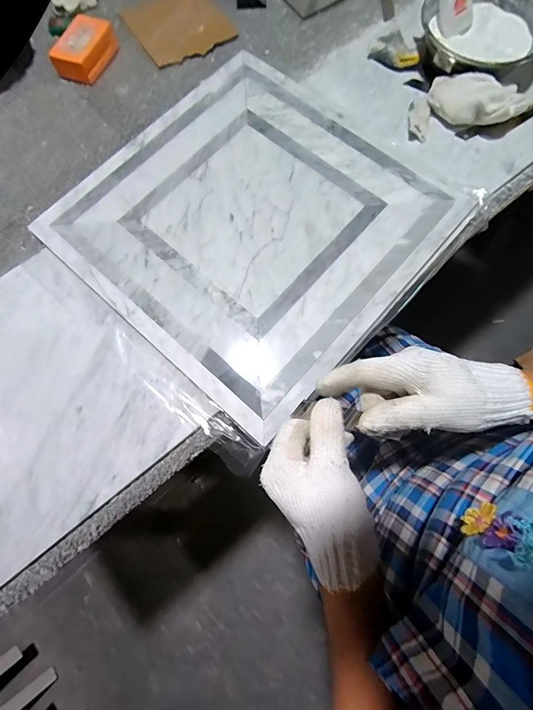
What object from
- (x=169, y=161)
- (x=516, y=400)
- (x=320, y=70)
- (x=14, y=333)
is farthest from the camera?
(x=320, y=70)

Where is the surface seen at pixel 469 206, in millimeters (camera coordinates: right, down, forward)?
(252, -184, 416)

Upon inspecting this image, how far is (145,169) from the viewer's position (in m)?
0.444

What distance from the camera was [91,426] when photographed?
1.193 ft

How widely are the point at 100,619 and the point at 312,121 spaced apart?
1.399 m

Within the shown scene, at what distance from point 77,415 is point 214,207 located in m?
0.295

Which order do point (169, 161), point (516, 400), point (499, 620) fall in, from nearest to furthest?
point (499, 620), point (516, 400), point (169, 161)

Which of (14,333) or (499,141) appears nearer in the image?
(14,333)

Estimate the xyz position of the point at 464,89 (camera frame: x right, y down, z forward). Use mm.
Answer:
(255, -343, 432)

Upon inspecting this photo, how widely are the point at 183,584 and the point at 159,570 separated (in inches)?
3.36

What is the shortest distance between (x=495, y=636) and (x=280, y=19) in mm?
801

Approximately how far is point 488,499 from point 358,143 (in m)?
0.438

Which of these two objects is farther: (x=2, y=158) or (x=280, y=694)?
(x=280, y=694)

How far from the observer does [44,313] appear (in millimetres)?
402

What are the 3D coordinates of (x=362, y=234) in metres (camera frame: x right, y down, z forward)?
(0.116, -0.145, 0.404)

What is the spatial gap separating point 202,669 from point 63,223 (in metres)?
1.230

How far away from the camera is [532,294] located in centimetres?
124.6

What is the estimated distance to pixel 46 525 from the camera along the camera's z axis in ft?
1.120

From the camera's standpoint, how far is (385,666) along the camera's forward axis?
0.195 metres

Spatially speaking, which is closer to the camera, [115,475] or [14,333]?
[115,475]

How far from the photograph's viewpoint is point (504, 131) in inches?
18.34

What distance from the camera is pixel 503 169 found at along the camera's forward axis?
1.452 ft

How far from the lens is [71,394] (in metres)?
0.374
